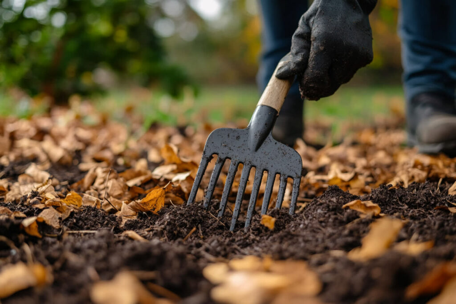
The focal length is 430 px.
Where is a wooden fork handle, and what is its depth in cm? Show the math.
Pixel: (276, 91)
Edge pixels: (269, 106), (283, 62)
Span in the image = √((283 − 269)² + (106 − 62)²) = 46 px
Physical span ≈ 5.5 cm
Distance from the camera = focal length × physical span / span in the image = 430 × 5.5 / 46 = 51.4 cm
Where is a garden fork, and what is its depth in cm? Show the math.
Pixel: (252, 156)
Edge pixels: (230, 230), (281, 60)
Span in the image = √((281 − 230)² + (230 − 60)²) = 177 px
Physical span ≈ 20.3 cm
Distance from the camera = focal length × physical span / span in the image = 430 × 20.3 / 177 = 49.3 cm
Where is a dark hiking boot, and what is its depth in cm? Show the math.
Pixel: (289, 121)
Edge pixels: (284, 143), (296, 96)
Span in the image = √((296 − 284)² + (143 − 96)²) = 49 px
Physical span ≈ 9.0 cm
Distance from the camera = focal length × physical span / span in the image = 430 × 9.0 / 49 = 79.0 cm
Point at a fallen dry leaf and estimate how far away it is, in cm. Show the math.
Pixel: (377, 239)
Edge pixels: (354, 260), (400, 220)
Span in the image = √((400 − 354)² + (260 − 220)²) = 61 px
Physical span ≈ 5.0 cm
Distance from the camera = focal length × physical span / span in the image = 430 × 5.0 / 61 = 35.2 cm
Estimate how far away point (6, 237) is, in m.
0.400
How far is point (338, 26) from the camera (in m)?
0.518
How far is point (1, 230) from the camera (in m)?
0.400
